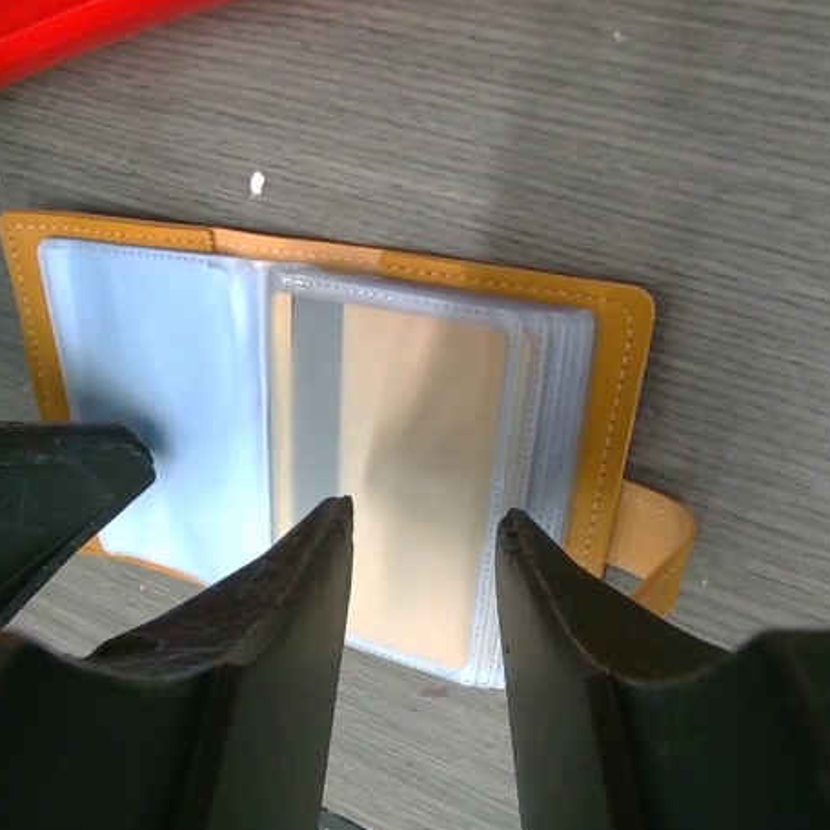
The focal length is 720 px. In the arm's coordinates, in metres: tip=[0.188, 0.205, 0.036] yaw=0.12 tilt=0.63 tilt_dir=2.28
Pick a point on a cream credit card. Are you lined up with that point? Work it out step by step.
Cream credit card: pixel (421, 490)
Where the gripper would land if lowered straight down: (439, 499)
Offset right in the image ≈ -0.005 m
Offset up in the image ≈ 0.002 m
Image right, in the arm's axes = (cos(yaw), sin(yaw)) = (cos(0.12), sin(0.12)) = (0.993, 0.120)
Image up, in the arm's axes = (-sin(yaw), cos(yaw)) = (-0.120, 0.993)
Move = offset right * image right + offset up * image up = -0.005 * (0.993, 0.120) + 0.002 * (-0.120, 0.993) = (-0.005, 0.001) m
New position = tip + move = (0.188, 0.205) + (-0.005, 0.001) = (0.183, 0.206) m
Distance to move = sqrt((-0.005)^2 + 0.001^2) = 0.005 m
Lined up (within 0.02 m)? 0.005 < 0.02, so yes
